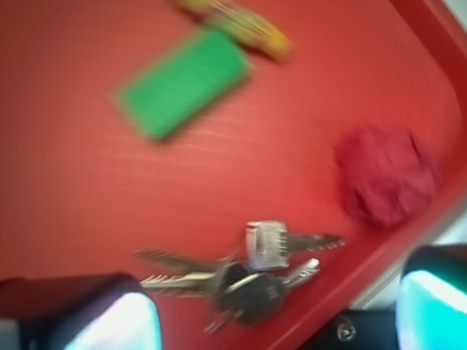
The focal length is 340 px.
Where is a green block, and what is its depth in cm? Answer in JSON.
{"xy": [209, 64], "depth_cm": 17.3}
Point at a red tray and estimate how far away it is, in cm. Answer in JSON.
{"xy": [74, 192], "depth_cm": 16.9}
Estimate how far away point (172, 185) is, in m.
0.175
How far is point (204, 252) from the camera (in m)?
0.174
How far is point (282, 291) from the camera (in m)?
0.169
